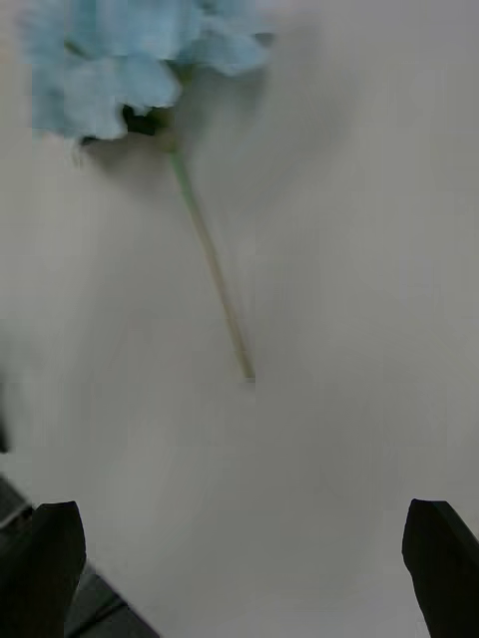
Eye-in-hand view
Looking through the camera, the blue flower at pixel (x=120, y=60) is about 20.3 centimeters away.
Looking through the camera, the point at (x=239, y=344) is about 28.9 centimeters away.
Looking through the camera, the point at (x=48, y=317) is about 39.8 centimeters away.
